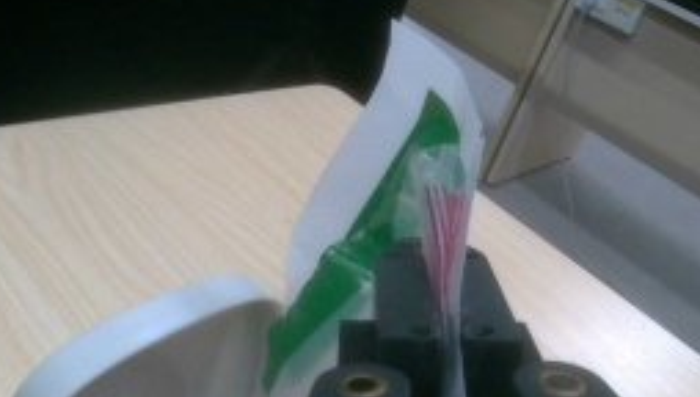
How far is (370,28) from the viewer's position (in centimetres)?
137.9

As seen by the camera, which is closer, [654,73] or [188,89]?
[188,89]

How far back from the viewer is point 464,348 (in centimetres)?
8.0

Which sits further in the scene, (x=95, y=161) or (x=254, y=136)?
(x=254, y=136)

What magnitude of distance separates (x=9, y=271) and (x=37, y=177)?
0.10 meters

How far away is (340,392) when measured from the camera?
0.07 meters

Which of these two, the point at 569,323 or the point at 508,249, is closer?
the point at 569,323

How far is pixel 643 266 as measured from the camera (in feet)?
6.02

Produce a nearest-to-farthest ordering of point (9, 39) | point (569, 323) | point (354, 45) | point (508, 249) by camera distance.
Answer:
point (569, 323)
point (508, 249)
point (9, 39)
point (354, 45)

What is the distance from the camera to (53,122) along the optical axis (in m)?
0.50

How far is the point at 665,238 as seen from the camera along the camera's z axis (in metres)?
2.01

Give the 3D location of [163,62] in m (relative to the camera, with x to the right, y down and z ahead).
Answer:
(-0.337, -0.246, 1.121)

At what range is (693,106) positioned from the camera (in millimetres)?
1528

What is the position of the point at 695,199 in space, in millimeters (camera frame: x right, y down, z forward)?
(1363, 6, 2314)

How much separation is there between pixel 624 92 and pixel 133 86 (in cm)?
125.6

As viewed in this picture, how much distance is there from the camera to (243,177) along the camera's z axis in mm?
506

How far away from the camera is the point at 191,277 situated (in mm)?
398

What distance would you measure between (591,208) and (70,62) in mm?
1670

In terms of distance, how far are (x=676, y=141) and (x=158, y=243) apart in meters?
1.56

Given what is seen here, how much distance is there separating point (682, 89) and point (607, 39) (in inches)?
9.12

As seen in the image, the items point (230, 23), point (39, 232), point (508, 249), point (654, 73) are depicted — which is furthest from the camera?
point (654, 73)

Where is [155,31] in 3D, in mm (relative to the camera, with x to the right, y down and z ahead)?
(-334, -286, 1070)

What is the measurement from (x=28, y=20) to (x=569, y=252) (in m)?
1.49
